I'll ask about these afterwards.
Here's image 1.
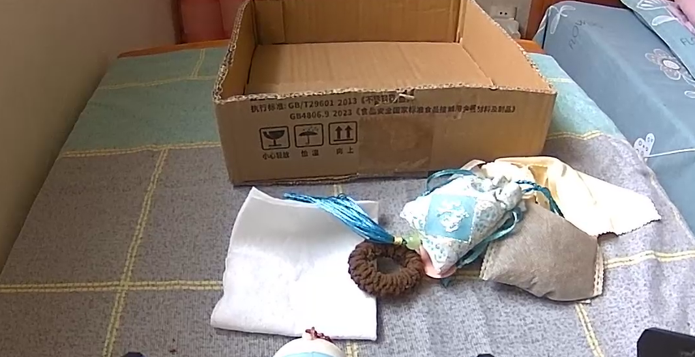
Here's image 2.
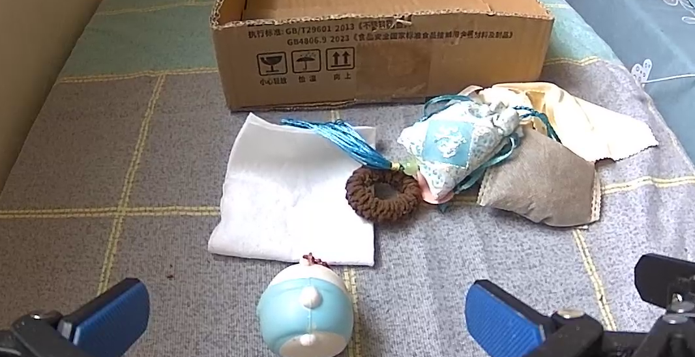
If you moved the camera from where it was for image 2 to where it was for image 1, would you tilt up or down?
Up.
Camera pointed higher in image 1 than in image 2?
Yes.
